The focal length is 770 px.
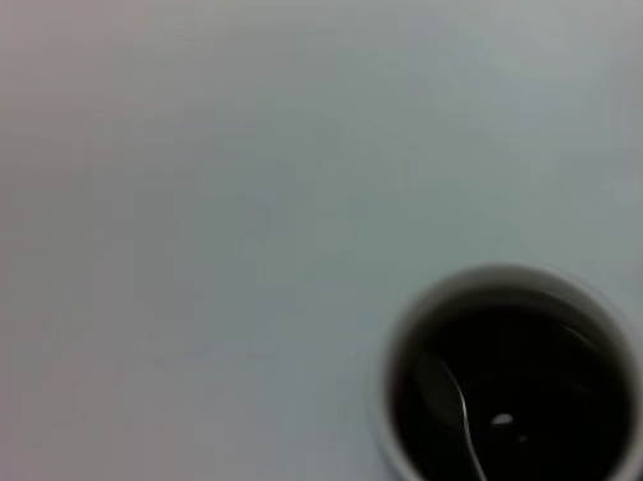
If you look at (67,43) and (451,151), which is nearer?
(451,151)

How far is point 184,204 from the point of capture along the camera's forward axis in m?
0.376

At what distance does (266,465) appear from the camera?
324 mm

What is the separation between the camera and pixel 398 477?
0.988 ft

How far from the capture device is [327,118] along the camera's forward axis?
0.373 m

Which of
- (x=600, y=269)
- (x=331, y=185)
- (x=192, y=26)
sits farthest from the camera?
(x=192, y=26)

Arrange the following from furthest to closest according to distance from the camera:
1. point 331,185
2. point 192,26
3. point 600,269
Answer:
point 192,26 > point 331,185 > point 600,269

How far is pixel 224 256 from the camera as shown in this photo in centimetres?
36.1

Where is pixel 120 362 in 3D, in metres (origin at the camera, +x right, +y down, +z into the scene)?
(-0.092, 0.056, 0.356)

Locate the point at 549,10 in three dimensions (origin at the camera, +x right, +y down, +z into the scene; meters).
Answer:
(0.107, -0.108, 0.364)

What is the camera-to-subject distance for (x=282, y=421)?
328mm

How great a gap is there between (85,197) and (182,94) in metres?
0.071

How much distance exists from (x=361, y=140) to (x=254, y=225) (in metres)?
0.064

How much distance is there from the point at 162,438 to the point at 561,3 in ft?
0.883

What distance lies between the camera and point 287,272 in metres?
0.351

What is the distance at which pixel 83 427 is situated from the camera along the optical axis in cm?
34.9

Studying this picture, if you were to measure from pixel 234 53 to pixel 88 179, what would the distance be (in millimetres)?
98

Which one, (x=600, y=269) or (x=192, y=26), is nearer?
(x=600, y=269)

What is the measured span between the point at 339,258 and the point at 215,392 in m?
0.081

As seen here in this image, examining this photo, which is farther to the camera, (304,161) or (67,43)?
(67,43)

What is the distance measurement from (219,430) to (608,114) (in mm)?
218

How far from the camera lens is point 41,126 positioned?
41.3 centimetres

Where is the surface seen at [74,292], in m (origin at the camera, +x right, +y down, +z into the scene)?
(-0.118, 0.025, 0.374)
